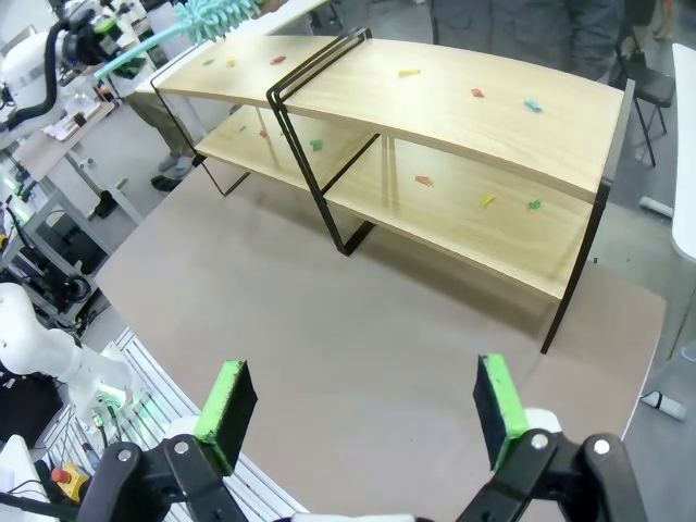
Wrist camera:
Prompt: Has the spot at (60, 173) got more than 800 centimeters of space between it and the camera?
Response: no

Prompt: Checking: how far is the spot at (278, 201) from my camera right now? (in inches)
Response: about 35.0 inches

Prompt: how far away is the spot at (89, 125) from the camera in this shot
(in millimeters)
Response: about 1711 millimeters

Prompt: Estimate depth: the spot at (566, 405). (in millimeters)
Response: about 493 millimeters

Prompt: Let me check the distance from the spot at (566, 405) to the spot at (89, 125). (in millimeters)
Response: about 2330 millimeters

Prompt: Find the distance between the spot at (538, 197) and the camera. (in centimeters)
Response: about 52.0 centimeters

